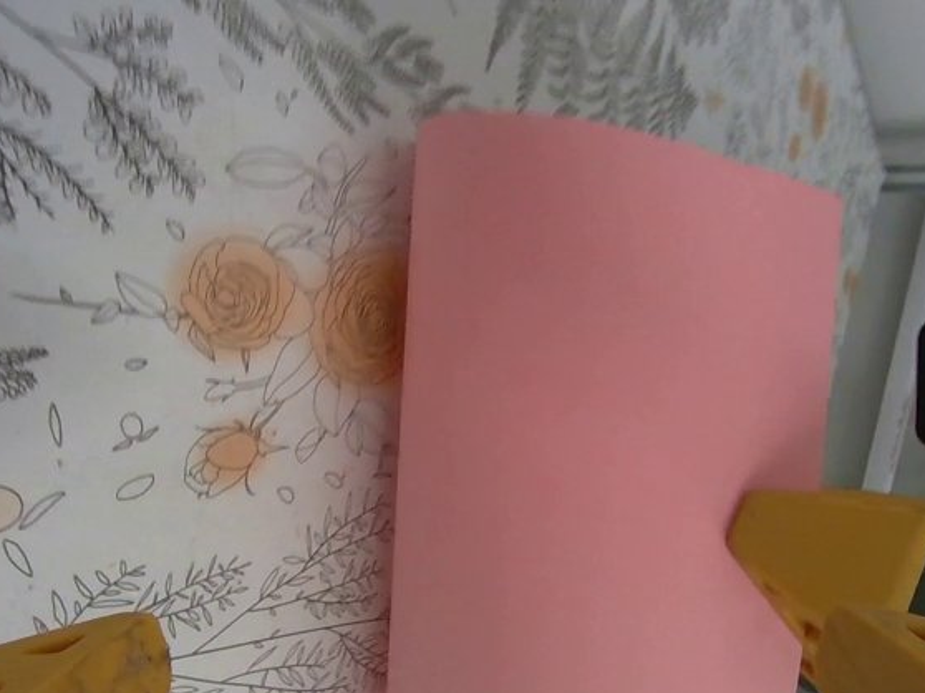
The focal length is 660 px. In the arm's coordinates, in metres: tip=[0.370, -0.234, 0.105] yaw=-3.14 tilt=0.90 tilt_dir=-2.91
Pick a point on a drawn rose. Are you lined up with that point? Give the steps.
Drawn rose: pixel (242, 302)
Where the gripper would land if lowered straight down: (180, 488)
Gap right in the picture ~ 0.021 m
Gap up in the picture ~ 0.042 m
Picture right, in the arm's axes = (cos(yaw), sin(yaw)) = (cos(-3.14), sin(-3.14)) = (-1.000, -0.002)
Picture up, in the arm's axes = (-sin(yaw), cos(yaw)) = (0.002, -1.000)
Move = gap right * picture right + gap up * picture up = 0.021 * (-1.000, -0.002) + 0.042 * (0.002, -1.000) = (-0.021, -0.042) m
New position = tip + move = (0.370, -0.234) + (-0.021, -0.042) = (0.349, -0.276) m
Distance to move = sqrt((-0.021)**2 + (-0.042)**2) = 0.047 m
Lined up (within 0.02 m)? 0.047 >= 0.02, so no
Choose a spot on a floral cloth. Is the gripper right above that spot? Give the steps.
Floral cloth: pixel (183, 169)
Where the gripper would land if lowered straight down: (180, 488)
Gap right in the picture ~ 0.010 m
Gap up in the picture ~ 0.071 m
Picture right, in the arm's axes = (cos(yaw), sin(yaw)) = (cos(-3.14), sin(-3.14)) = (-1.000, -0.002)
Picture up, in the arm's axes = (-sin(yaw), cos(yaw)) = (0.002, -1.000)
Move = gap right * picture right + gap up * picture up = 0.010 * (-1.000, -0.002) + 0.071 * (0.002, -1.000) = (-0.010, -0.071) m
New position = tip + move = (0.370, -0.234) + (-0.010, -0.071) = (0.360, -0.305) m
Distance to move = sqrt((-0.010)**2 + (-0.071)**2) = 0.072 m
Lined up (within 0.02 m)? 0.072 >= 0.02, so no
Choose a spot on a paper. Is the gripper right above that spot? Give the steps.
Paper: pixel (622, 310)
Where the gripper would land if lowered straight down: (180, 488)
Gap right in the picture ~ 0.063 m
Gap up in the picture ~ 0.040 m
Picture right, in the arm's axes = (cos(yaw), sin(yaw)) = (cos(-3.14), sin(-3.14)) = (-1.000, -0.002)
Picture up, in the arm's axes = (-sin(yaw), cos(yaw)) = (0.002, -1.000)
Move = gap right * picture right + gap up * picture up = 0.063 * (-1.000, -0.002) + 0.040 * (0.002, -1.000) = (-0.063, -0.040) m
New position = tip + move = (0.370, -0.234) + (-0.063, -0.040) = (0.307, -0.274) m
Distance to move = sqrt((-0.063)**2 + (-0.040)**2) = 0.075 m
Lined up (within 0.02 m)? 0.075 >= 0.02, so no
